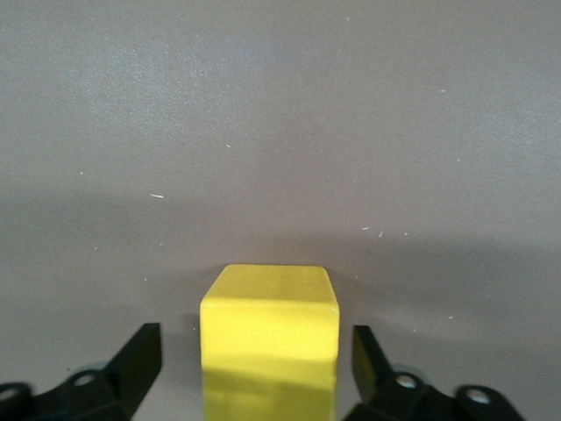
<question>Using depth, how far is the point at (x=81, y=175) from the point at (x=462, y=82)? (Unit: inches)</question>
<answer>Approximately 7.3 in.</answer>
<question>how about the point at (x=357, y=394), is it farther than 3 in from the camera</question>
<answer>Yes.</answer>
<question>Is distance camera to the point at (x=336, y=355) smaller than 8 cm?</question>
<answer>No.</answer>
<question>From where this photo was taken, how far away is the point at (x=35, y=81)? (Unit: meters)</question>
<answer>Somewhere near 0.164 m.</answer>
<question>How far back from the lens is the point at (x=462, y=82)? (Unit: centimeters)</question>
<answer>15.2 cm.</answer>
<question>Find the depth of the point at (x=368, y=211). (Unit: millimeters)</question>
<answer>Roughly 160 mm.</answer>
